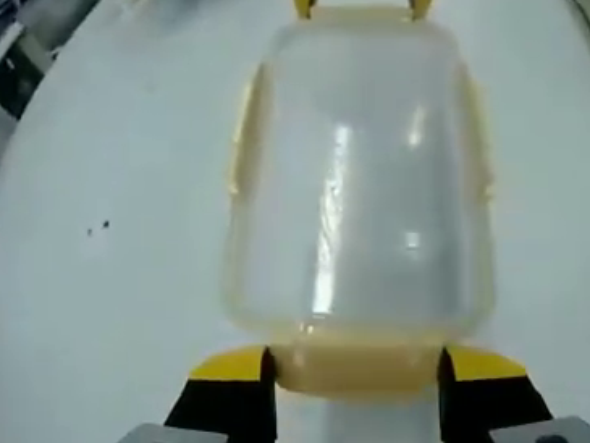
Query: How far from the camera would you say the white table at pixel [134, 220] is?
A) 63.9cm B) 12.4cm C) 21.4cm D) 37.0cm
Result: D
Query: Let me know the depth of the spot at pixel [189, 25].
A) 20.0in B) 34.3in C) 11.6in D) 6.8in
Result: A
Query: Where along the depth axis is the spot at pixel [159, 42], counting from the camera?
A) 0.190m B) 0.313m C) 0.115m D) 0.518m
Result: D
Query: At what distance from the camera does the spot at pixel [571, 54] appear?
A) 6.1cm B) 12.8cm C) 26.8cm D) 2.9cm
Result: C
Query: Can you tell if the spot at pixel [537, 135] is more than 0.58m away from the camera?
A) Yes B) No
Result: B
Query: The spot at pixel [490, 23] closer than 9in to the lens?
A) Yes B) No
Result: B
